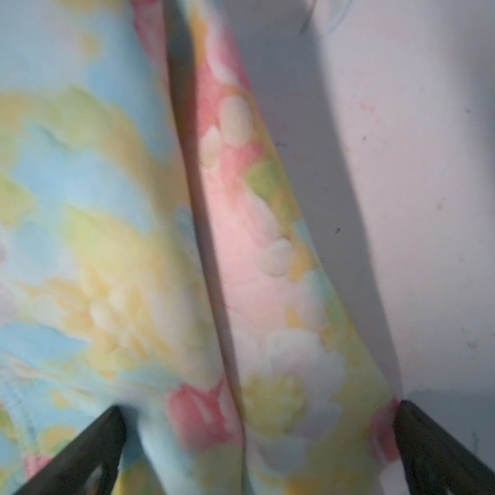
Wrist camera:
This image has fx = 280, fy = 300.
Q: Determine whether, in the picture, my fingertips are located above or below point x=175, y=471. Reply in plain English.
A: The fingertips appear above point x=175, y=471 in the picture.
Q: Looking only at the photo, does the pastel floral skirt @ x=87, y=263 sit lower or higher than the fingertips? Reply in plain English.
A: In the photo, the pastel floral skirt @ x=87, y=263 appears higher than the fingertips.
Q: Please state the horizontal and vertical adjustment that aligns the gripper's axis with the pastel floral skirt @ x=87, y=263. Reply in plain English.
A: 42 millimetres to the left and 54 millimetres up to line up with the pastel floral skirt @ x=87, y=263.
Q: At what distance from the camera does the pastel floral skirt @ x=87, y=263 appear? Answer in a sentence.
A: I'd estimate 71 millimetres.
